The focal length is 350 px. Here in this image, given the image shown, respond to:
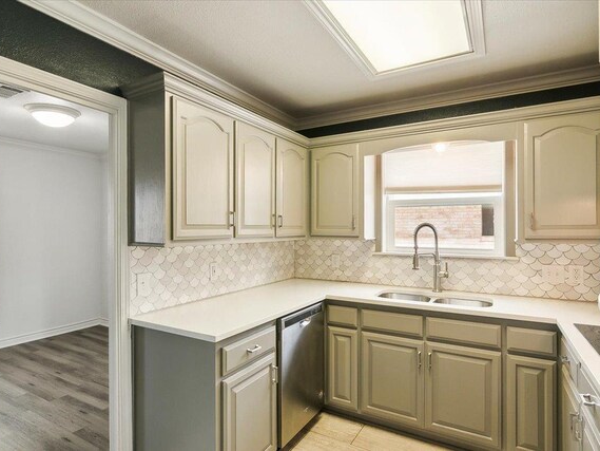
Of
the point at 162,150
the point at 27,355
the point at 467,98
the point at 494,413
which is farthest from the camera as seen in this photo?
the point at 27,355

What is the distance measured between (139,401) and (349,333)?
56.4 inches

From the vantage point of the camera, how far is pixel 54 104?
3.00m

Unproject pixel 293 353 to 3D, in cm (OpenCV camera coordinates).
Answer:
(-4, 83, 230)

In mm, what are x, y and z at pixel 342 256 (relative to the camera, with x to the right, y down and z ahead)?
(394, 288, 3356)

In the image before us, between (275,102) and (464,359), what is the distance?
8.02 ft

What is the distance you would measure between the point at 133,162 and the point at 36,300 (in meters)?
3.72

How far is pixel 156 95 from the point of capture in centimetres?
187

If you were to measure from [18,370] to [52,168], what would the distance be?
100 inches

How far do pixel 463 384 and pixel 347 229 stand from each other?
139 centimetres

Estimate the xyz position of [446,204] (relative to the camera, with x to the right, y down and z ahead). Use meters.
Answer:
(1.23, -0.18, 3.04)

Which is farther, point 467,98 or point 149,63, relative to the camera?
point 467,98

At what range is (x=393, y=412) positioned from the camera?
2467 millimetres

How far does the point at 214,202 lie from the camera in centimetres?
216

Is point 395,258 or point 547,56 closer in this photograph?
point 547,56

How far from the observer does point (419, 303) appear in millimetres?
2383

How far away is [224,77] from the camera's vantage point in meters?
2.56

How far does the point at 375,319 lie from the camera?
251cm

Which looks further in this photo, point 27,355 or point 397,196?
point 27,355

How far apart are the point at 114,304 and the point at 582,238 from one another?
2.83m

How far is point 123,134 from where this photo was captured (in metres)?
2.00

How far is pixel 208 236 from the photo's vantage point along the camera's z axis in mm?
2115

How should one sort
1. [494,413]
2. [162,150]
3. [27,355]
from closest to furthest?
[162,150], [494,413], [27,355]
